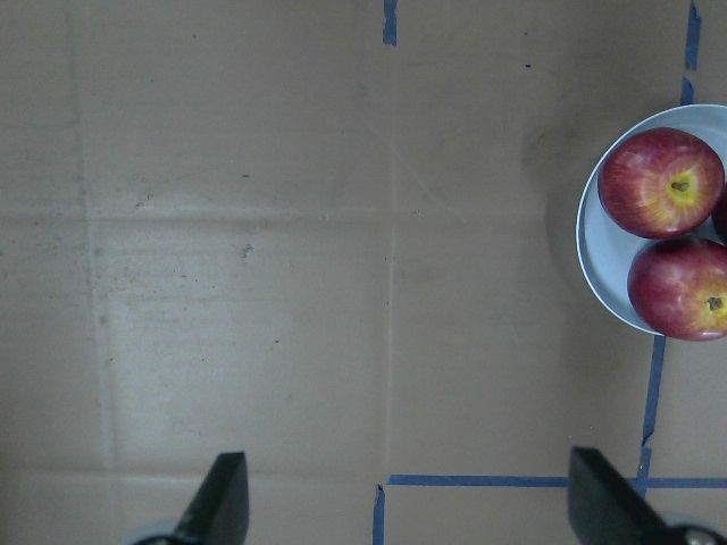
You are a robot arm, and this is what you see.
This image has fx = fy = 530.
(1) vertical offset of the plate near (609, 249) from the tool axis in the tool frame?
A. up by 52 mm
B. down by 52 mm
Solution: A. up by 52 mm
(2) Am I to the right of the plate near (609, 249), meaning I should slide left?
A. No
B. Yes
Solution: A. No
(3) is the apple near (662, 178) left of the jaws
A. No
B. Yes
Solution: A. No
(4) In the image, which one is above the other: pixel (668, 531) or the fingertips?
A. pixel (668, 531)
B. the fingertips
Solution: B. the fingertips
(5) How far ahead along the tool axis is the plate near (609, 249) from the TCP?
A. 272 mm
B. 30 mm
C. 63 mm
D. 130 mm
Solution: A. 272 mm
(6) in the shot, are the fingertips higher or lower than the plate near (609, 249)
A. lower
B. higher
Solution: A. lower
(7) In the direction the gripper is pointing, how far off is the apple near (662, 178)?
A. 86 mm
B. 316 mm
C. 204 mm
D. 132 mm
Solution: C. 204 mm
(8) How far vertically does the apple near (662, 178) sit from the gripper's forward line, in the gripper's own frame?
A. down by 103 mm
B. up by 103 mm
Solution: B. up by 103 mm
